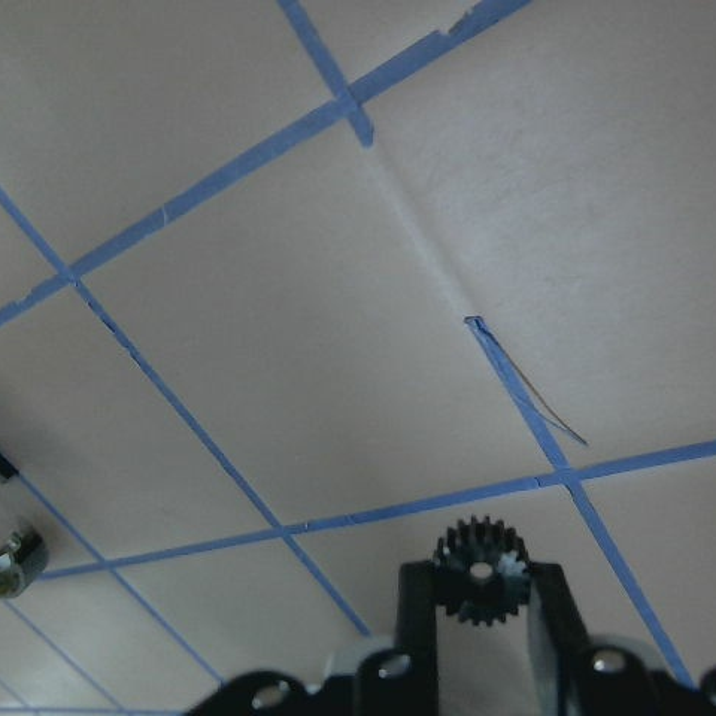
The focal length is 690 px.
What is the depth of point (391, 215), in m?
0.347
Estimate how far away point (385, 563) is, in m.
0.516
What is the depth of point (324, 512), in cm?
50.4
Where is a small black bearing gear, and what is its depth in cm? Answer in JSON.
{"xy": [481, 558], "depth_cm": 14.9}
